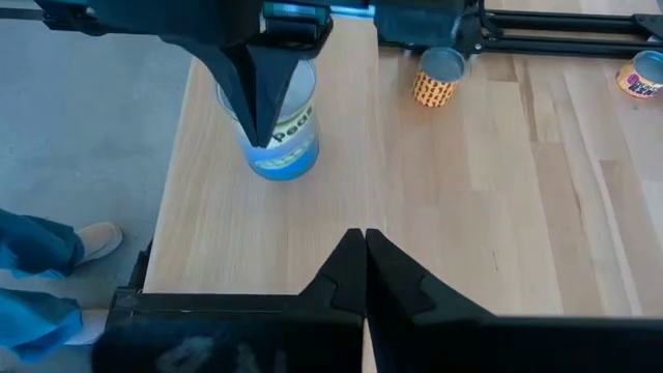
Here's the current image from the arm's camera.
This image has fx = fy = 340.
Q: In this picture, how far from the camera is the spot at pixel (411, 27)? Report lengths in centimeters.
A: 12.4 cm
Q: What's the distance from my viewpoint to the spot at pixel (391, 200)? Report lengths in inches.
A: 17.8 in
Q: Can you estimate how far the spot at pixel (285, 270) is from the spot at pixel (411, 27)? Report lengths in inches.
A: 8.0 in
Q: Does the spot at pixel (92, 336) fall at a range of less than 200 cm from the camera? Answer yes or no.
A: yes
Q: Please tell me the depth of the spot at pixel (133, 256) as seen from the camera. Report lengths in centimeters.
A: 119.0 cm
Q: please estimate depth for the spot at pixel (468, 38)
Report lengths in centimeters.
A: 53.1 cm
